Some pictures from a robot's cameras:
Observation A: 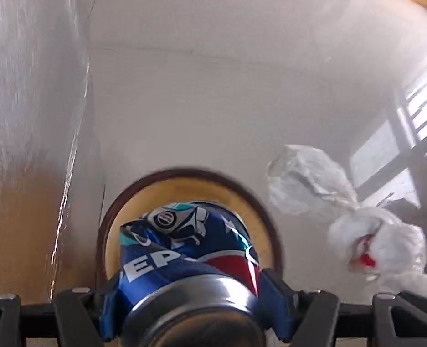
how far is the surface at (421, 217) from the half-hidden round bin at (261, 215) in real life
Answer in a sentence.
The actual distance between the half-hidden round bin at (261, 215) and the surface at (421, 217) is close to 0.737 meters.
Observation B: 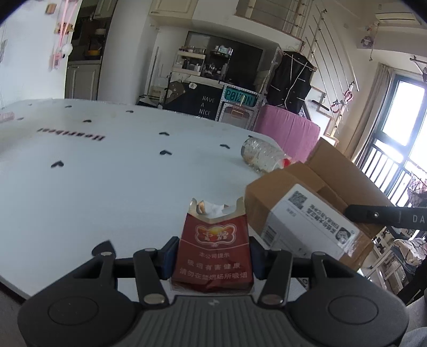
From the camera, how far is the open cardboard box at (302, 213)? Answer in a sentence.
Seen from the camera, the open cardboard box at (302, 213) lies at a depth of 0.158 meters.
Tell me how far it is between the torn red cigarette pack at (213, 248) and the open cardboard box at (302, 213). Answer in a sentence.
The Euclidean distance from the torn red cigarette pack at (213, 248) to the open cardboard box at (302, 213) measures 0.083 meters.
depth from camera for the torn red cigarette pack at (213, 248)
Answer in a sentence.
The torn red cigarette pack at (213, 248) appears at a camera distance of 0.133 meters.
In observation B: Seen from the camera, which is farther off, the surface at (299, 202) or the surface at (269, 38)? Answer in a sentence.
Of the pair the surface at (299, 202) and the surface at (269, 38), the one farther out is the surface at (269, 38).
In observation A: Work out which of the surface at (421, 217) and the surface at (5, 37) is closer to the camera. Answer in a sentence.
The nearer to the camera, of the surface at (421, 217) and the surface at (5, 37), is the surface at (5, 37).
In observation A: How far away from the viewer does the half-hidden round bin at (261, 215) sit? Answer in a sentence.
The distance between the lens and the half-hidden round bin at (261, 215) is 0.477 meters.
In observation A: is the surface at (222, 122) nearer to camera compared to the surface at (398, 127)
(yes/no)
yes
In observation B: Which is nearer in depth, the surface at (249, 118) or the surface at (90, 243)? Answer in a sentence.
In the comparison between the surface at (249, 118) and the surface at (90, 243), the closer to the camera is the surface at (90, 243).
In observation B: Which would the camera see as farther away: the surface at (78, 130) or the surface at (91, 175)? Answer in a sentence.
Of the surface at (78, 130) and the surface at (91, 175), the camera is farther from the surface at (78, 130).
